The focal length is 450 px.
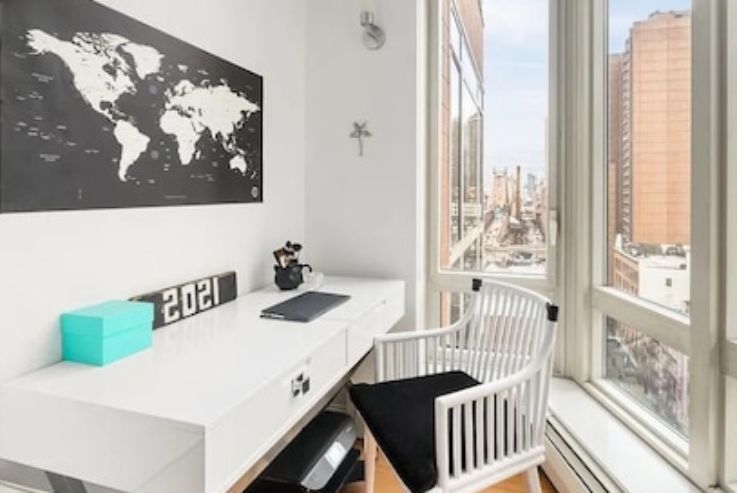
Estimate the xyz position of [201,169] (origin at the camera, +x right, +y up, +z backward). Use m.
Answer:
(-0.63, 0.31, -1.82)

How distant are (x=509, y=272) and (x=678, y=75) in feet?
4.32

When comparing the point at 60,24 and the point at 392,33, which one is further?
the point at 392,33

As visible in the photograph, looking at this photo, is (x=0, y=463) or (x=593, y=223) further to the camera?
(x=593, y=223)

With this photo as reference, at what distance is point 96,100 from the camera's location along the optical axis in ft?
4.60

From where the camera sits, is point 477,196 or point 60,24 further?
point 477,196

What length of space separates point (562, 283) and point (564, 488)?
940 mm

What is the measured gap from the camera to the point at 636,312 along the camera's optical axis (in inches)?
72.7

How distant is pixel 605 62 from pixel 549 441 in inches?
72.0

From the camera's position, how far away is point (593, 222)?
2.16 meters

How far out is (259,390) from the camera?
119 cm

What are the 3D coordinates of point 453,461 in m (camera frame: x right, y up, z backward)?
(0.27, -0.63, -1.41)

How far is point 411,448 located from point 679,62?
1.71 metres

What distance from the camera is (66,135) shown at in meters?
1.33

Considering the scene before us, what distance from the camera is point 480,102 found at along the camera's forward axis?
8.14 ft

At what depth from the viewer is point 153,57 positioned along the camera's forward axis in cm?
156

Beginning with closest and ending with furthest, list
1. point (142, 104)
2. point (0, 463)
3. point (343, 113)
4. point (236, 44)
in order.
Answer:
1. point (0, 463)
2. point (142, 104)
3. point (236, 44)
4. point (343, 113)

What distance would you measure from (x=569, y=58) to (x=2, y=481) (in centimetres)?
259

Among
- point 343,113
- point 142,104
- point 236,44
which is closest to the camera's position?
point 142,104

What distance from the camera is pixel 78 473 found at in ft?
3.74

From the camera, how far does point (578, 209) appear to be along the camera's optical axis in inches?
86.5

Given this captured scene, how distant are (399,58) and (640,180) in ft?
4.43

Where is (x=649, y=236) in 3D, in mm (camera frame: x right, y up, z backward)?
(1227, 44, -1799)
